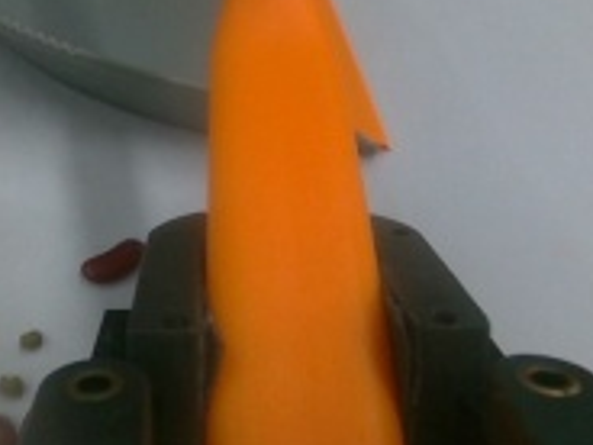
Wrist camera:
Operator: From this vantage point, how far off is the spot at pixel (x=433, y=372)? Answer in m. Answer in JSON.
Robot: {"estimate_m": 0.076}
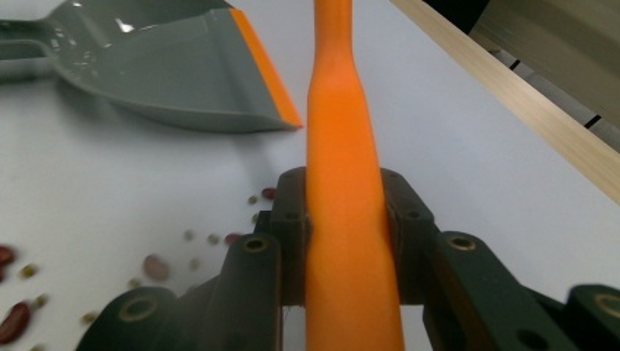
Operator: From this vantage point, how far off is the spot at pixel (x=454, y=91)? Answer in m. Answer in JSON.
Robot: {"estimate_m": 0.287}
